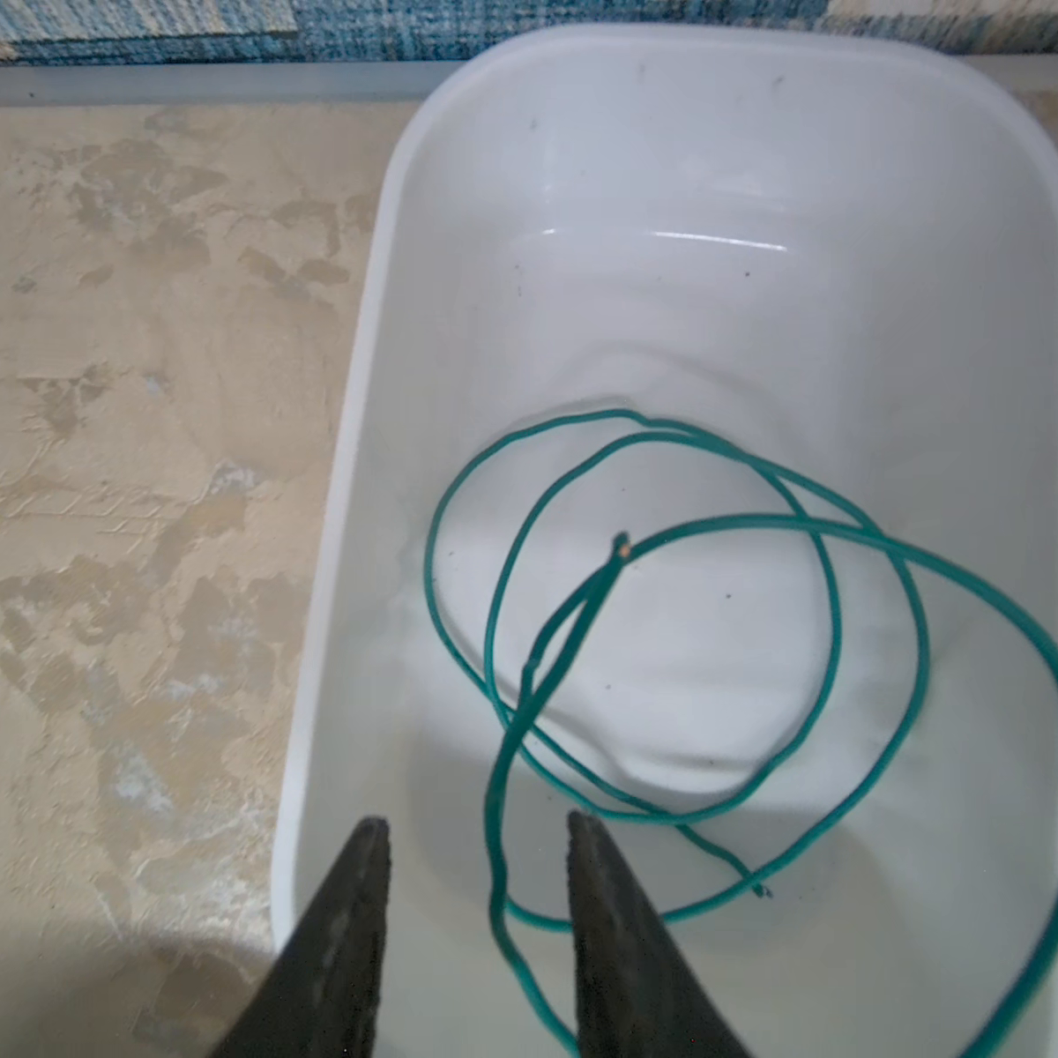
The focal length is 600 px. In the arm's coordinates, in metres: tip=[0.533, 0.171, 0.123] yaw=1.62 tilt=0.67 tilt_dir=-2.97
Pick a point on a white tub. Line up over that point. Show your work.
White tub: pixel (756, 236)
Spot straight below the gripper: (503, 756)
Offset right in the image ≈ 0.088 m
Offset up in the image ≈ 0.157 m
Image right, in the arm's axes = (cos(yaw), sin(yaw)) = (cos(1.62), sin(1.62)) = (-0.049, 0.999)
Image up, in the arm's axes = (-sin(yaw), cos(yaw)) = (-0.999, -0.049)
Move = offset right × image right + offset up × image up = 0.088 × (-0.049, 0.999) + 0.157 × (-0.999, -0.049) = (-0.161, 0.080) m
New position = tip + move = (0.533, 0.171) + (-0.161, 0.080) = (0.372, 0.251) m
Distance to move = √((-0.161)² + 0.080²) = 0.180 m
Already lined up (within 0.02 m)? 0.180 ≥ 0.02, so no
